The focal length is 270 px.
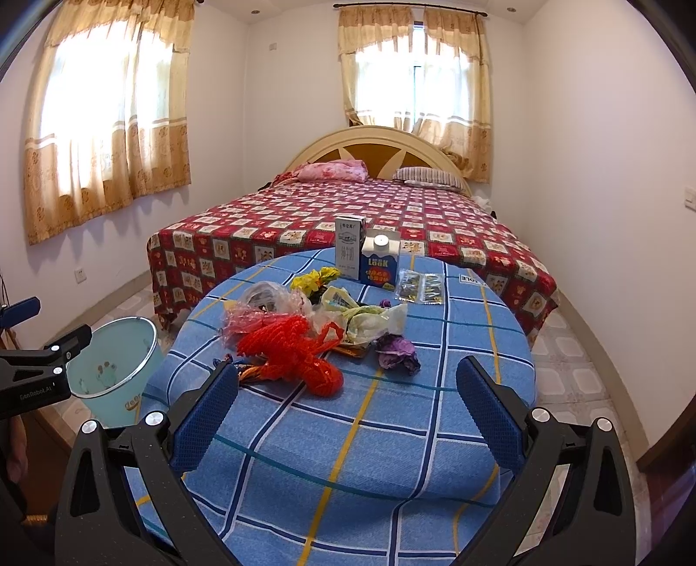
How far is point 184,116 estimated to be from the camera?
1644 millimetres

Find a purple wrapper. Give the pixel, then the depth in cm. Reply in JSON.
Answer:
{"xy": [398, 351], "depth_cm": 32.3}

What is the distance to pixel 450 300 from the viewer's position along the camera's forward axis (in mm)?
481

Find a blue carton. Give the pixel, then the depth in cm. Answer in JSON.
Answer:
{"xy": [379, 261], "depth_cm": 52.3}

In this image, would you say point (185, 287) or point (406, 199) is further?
point (406, 199)

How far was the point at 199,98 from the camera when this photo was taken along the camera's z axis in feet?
5.924

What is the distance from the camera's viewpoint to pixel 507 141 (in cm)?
203.1

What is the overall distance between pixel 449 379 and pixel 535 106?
282.5 cm

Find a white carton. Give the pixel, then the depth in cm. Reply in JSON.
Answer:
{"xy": [349, 253], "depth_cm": 55.2}

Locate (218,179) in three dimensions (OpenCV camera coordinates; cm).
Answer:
(-130.9, -111.3, 243.3)

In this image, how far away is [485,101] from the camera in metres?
1.906

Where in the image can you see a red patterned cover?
[304, 217]

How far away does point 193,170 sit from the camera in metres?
2.053

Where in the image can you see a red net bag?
[296,353]

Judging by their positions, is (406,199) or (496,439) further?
(406,199)

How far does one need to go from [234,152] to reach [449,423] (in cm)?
313.1

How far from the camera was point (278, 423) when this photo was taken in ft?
0.810

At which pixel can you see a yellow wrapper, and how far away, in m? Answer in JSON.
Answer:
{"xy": [316, 277], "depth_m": 0.438}

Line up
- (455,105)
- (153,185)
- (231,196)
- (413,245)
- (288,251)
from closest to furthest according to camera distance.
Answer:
(413,245) → (288,251) → (153,185) → (455,105) → (231,196)

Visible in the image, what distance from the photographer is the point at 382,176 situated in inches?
98.80

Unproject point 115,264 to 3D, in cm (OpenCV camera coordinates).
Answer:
(-167.4, -16.0, 143.4)

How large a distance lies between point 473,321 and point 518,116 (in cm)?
272.7

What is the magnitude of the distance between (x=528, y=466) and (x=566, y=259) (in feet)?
7.149
